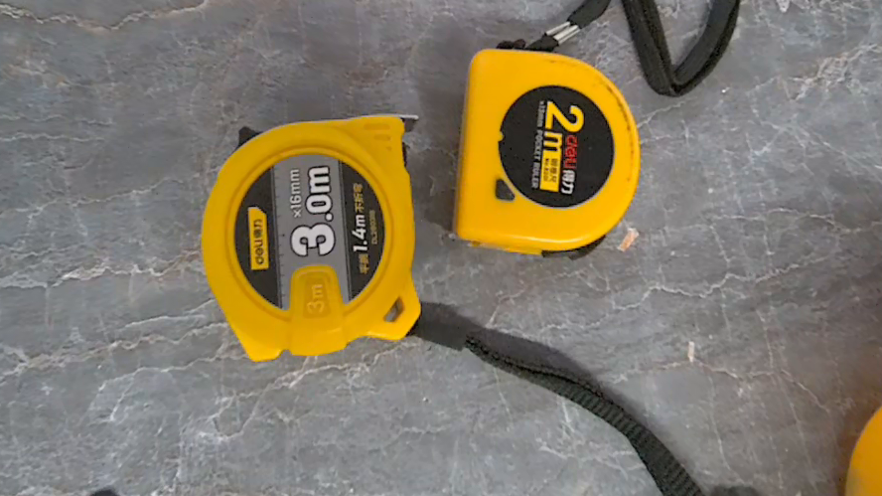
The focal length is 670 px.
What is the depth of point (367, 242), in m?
0.182
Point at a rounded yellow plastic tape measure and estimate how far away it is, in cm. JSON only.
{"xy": [306, 214], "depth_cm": 18.0}
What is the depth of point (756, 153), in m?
0.235
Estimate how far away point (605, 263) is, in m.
0.220
